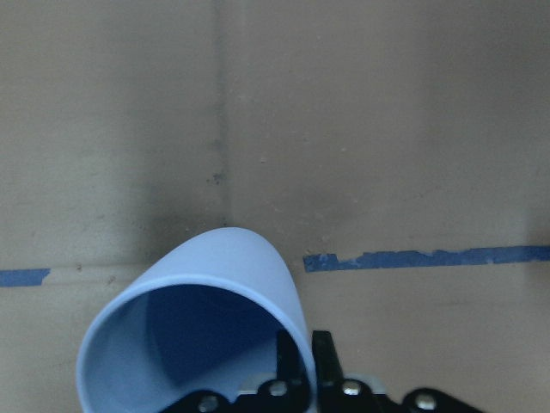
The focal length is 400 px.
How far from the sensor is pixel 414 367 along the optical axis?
24.7cm

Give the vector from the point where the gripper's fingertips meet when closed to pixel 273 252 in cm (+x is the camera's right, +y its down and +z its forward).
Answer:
(-1.4, -3.4, 5.3)

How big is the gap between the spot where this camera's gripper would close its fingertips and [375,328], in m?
0.096

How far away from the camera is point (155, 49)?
0.708 ft

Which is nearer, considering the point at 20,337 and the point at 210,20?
the point at 210,20

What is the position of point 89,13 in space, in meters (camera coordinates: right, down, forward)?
(-0.101, -0.103, 0.212)

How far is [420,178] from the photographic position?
0.756ft

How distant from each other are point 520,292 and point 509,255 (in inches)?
0.96

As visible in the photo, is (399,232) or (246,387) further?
(399,232)

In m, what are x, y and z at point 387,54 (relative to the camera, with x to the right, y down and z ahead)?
(0.060, -0.084, 0.220)

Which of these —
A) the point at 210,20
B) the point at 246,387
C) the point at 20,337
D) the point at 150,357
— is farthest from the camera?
the point at 20,337

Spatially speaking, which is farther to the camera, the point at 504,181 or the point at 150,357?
the point at 504,181

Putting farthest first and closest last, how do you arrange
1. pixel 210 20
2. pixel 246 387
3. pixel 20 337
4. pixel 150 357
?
pixel 20 337, pixel 210 20, pixel 150 357, pixel 246 387

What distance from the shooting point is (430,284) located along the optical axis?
239mm

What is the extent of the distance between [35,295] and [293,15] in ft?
0.712

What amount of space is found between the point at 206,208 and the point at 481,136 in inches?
6.44

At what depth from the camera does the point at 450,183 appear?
0.232 metres

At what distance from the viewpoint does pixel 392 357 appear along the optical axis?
24.5cm

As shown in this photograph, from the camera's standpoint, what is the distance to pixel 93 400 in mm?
127

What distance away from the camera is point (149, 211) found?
0.747ft

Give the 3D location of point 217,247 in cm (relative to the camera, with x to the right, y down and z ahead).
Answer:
(-2.5, 1.7, 16.4)

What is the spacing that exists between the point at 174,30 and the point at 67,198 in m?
0.111

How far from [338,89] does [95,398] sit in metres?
0.183

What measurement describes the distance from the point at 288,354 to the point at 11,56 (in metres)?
0.213

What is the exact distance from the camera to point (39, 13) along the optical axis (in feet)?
0.693

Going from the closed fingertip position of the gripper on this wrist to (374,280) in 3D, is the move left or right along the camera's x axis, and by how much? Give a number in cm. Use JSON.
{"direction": "right", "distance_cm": 4.5}

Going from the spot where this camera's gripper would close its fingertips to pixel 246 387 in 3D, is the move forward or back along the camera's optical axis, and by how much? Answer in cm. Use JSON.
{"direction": "back", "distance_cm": 3.9}
